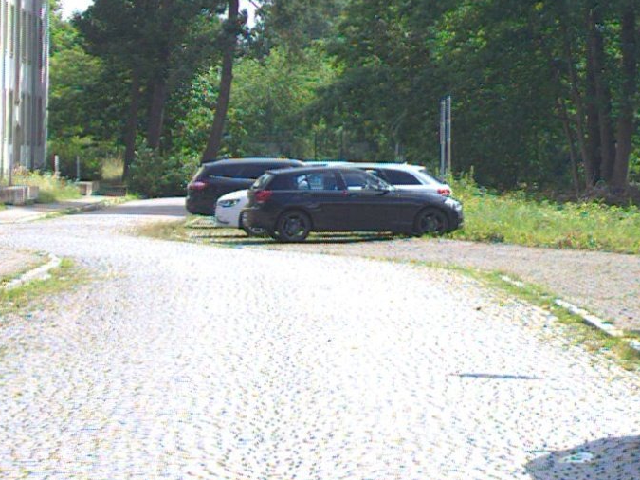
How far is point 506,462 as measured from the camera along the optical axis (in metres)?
15.5

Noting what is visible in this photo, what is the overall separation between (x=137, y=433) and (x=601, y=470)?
2.81 meters

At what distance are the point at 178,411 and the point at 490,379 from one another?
3317 mm

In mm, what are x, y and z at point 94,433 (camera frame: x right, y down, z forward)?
(-1172, 998, 16878)

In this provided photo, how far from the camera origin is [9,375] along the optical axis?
21.2 meters

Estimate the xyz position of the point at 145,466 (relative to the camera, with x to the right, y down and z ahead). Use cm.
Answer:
(-81, 104, 1514)

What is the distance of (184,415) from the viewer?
1813 centimetres

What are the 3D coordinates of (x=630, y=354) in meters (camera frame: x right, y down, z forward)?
(2.40, 0.88, 24.98)

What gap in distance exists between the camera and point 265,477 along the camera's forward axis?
14.6m

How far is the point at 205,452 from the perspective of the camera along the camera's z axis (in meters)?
15.8

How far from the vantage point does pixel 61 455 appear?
1569cm

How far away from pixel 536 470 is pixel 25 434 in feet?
10.1

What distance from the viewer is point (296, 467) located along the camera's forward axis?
15074 millimetres

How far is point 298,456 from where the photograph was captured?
612 inches

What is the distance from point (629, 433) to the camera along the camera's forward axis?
17505 mm
